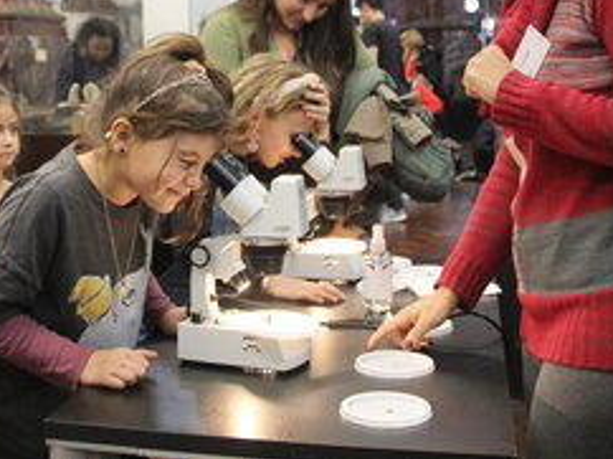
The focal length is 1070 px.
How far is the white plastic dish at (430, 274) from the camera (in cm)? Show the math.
Edges: (394, 285), (497, 284)
True size ~ 27.2 cm
Size in the image = sqrt((497 - 394)**2 + (285 - 284)**2) = 103 px
Distance from the camera = focal length * true size / size in the image = 1070 * 27.2 / 103 = 282.6 cm
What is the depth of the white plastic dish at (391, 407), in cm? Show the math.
Edges: (338, 410), (432, 410)
True size ~ 15.5 cm
Size in the image = 432 - 338 = 94 px
Distance from the camera = focal length * true size / size in the image = 1070 * 15.5 / 94 = 176.4 cm
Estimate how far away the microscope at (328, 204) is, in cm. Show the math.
Edges: (349, 145), (328, 279)
True size ~ 36.5 cm
Size in the image = sqrt((349 - 328)**2 + (279 - 145)**2) = 136 px
Distance from the camera = focal length * true size / size in the image = 1070 * 36.5 / 136 = 287.2 cm
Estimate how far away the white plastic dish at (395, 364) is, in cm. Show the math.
Edges: (354, 364), (435, 364)
True size ~ 15.4 cm
Size in the image = 435 - 354 = 81 px
Distance from the camera = focal length * true size / size in the image = 1070 * 15.4 / 81 = 203.4 cm
